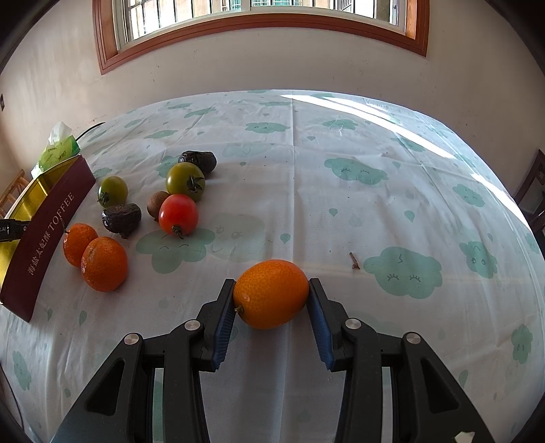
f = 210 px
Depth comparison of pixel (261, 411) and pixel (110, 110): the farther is pixel (110, 110).
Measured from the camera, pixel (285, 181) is 19.5 centimeters away.
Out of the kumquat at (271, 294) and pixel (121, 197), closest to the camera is the kumquat at (271, 294).
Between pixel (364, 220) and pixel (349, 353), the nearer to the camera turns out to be pixel (349, 353).
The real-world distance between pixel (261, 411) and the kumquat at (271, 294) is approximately 6.7 centimeters.
